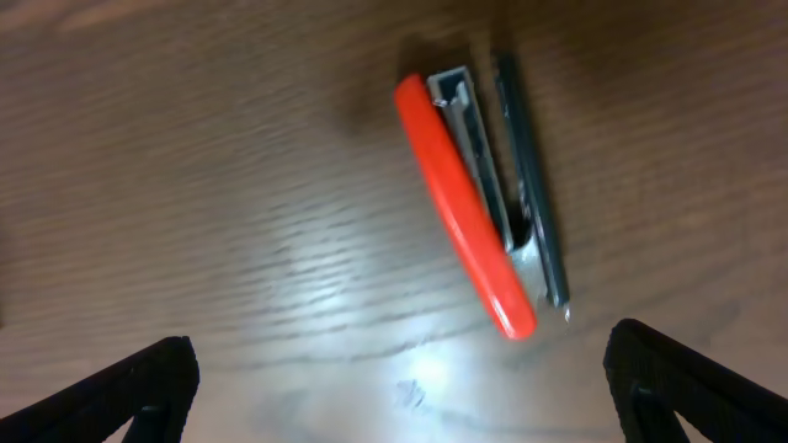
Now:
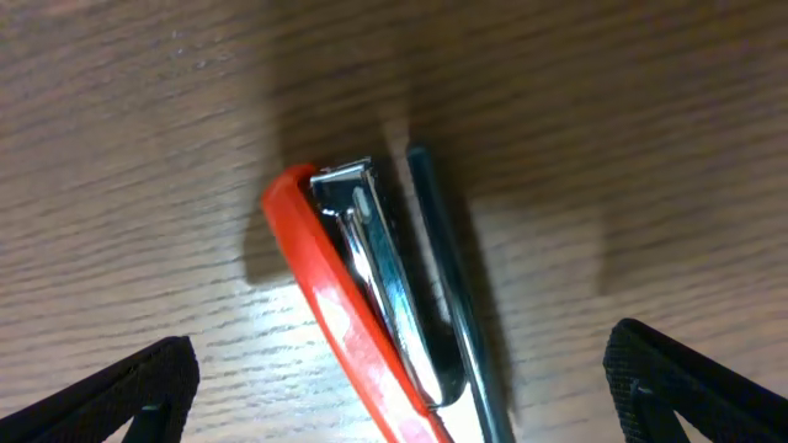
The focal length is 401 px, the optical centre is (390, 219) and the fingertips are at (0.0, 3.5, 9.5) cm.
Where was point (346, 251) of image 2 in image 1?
[451, 131]
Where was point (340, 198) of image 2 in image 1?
[447, 91]
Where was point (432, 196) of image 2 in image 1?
[513, 93]
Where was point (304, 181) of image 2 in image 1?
[424, 79]
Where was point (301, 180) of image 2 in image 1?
[421, 78]
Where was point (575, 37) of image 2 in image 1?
out of view
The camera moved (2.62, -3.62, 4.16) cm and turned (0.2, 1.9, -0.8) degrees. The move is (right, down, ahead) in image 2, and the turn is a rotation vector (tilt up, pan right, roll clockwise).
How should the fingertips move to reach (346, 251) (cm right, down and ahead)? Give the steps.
Match in image 1: (451, 131)
Lens distortion: small
Corrected for the turn = (451, 131) rotated by (-0.2, -1.9, 0.8) degrees = (439, 134)
Shift in y = 134 - 251 = -117 px
Pixels from centre = 134 - 219 = -85 px
Depth = (focal length * move down - pixels from centre * move ahead) / shift = (401 * (-3.62) - (-85) * 4.16) / (-117) = (-1451.62 - (-353.6)) / (-117) = -1098.02 / (-117) = 9.4 cm
Right of the camera = (x - centre x) * depth / focal length = (346 - 390) * 9.4 / 401 = -1.0 cm
Down from the camera = (y - centre y) * depth / focal length = (251 - 219) * 9.4 / 401 = 0.8 cm
From the fingertips = (right, down, depth) - fingertips = (-1.0, 0.8, 9.4) - (0.0, 3.5, 9.5) = (-1.0, -2.7, -0.1) cm
Would the fingertips close on that exact spot? no
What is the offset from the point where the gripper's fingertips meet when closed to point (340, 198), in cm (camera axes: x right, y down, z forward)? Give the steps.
Match in image 1: (447, 91)
Lens distortion: small
Corrected for the turn = (447, 91) rotated by (-0.2, -1.9, 0.8) degrees = (435, 94)
Shift in y = 94 - 198 = -104 px
Pixels from centre = 94 - 219 = -125 px
Depth = (focal length * move down - pixels from centre * move ahead) / shift = (401 * (-3.62) - (-125) * 4.16) / (-104) = (-1451.62 - (-520)) / (-104) = -931.62 / (-104) = 9.0 cm
Right of the camera = (x - centre x) * depth / focal length = (340 - 390) * 9.0 / 401 = -1.1 cm
Down from the camera = (y - centre y) * depth / focal length = (198 - 219) * 9.0 / 401 = -0.5 cm
From the fingertips = (right, down, depth) - fingertips = (-1.1, -0.5, 9.0) - (0.0, 3.5, 9.5) = (-1.1, -4.0, -0.5) cm
Would the fingertips close on that exact spot? no
